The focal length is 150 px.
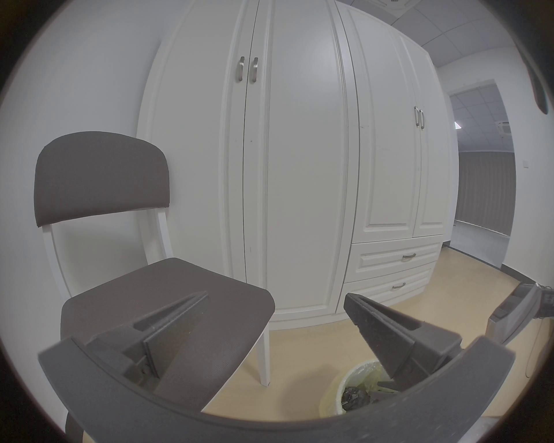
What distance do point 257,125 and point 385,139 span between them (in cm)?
48.9

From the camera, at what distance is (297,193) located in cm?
47.1

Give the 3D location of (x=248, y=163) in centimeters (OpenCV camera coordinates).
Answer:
(-8.6, -17.7, 43.2)

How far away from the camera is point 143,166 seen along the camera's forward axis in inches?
12.13

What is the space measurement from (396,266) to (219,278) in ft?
2.597

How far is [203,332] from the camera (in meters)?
0.177

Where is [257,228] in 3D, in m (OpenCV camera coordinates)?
(-0.063, 0.020, 0.482)

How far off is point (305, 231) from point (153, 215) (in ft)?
1.763

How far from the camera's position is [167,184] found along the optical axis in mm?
386

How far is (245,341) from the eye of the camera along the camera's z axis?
17.6 cm

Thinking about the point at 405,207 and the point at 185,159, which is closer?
the point at 185,159

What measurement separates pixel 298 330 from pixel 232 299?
55.4 centimetres

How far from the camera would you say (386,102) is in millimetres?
423

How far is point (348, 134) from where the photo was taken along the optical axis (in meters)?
0.443

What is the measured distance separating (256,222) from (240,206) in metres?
0.071

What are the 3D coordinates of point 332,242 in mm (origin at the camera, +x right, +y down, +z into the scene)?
(206, 76, 528)

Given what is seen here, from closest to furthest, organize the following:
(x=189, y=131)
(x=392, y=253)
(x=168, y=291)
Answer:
(x=168, y=291) < (x=189, y=131) < (x=392, y=253)

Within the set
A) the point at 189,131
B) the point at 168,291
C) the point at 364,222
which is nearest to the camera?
the point at 168,291

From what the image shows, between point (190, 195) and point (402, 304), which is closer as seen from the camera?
point (190, 195)

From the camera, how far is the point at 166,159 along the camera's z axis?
0.393 meters

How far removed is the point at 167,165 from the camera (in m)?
0.384

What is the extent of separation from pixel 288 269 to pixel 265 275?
0.295 feet

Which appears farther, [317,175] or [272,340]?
[272,340]
